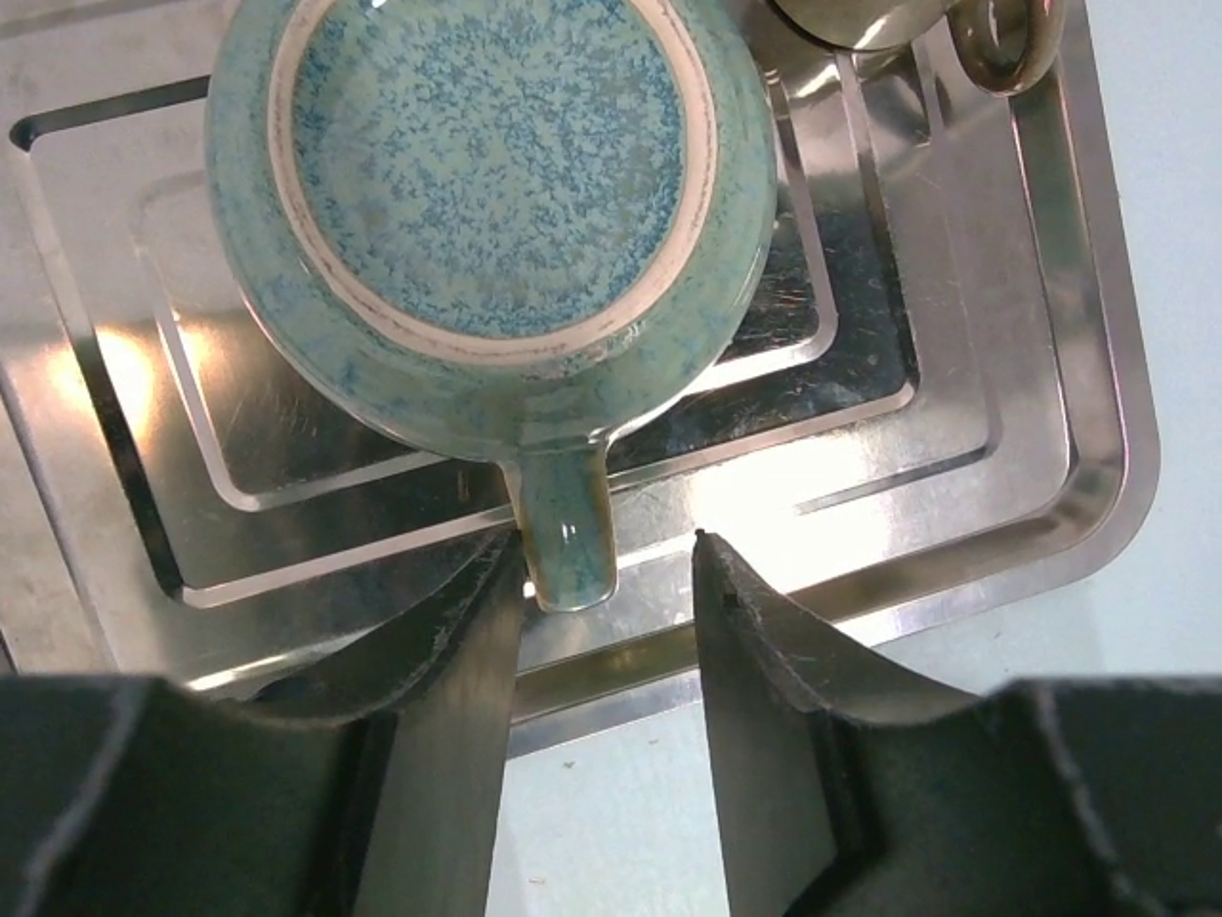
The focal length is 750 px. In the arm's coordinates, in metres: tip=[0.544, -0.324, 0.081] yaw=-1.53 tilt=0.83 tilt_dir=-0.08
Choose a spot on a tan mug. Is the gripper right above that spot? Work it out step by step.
Tan mug: at (884, 33)
Where the gripper would land: (607, 551)
Offset right in the image ≈ 0.082 m
Offset up in the image ≈ 0.130 m
Image right, in the arm's axes = (cos(yaw), sin(yaw)) = (cos(-1.53), sin(-1.53)) = (0.041, -0.999)
Image up, in the arm's axes = (-sin(yaw), cos(yaw)) = (0.999, 0.041)
Move = offset right × image right + offset up × image up = 0.082 × (0.041, -0.999) + 0.130 × (0.999, 0.041) = (0.133, -0.077) m
Goal = tip + move = (0.544, -0.324) + (0.133, -0.077) = (0.677, -0.401) m
Distance to move = √(0.133² + (-0.077)²) = 0.154 m
Lined up (within 0.02 m)? 0.154 ≥ 0.02, so no
